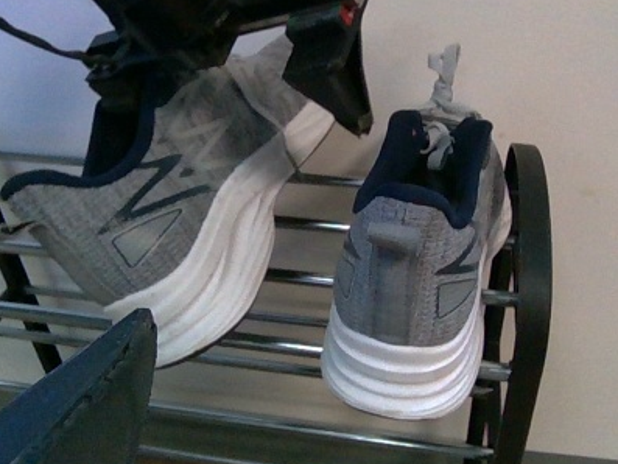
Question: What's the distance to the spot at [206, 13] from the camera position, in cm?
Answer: Around 28 centimetres

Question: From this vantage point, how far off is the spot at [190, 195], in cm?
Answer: Around 32 centimetres

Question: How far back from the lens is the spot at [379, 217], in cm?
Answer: Around 25 centimetres

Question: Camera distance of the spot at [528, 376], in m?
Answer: Around 0.33 metres

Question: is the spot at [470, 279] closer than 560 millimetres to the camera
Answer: Yes

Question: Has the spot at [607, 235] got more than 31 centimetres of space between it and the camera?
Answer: Yes

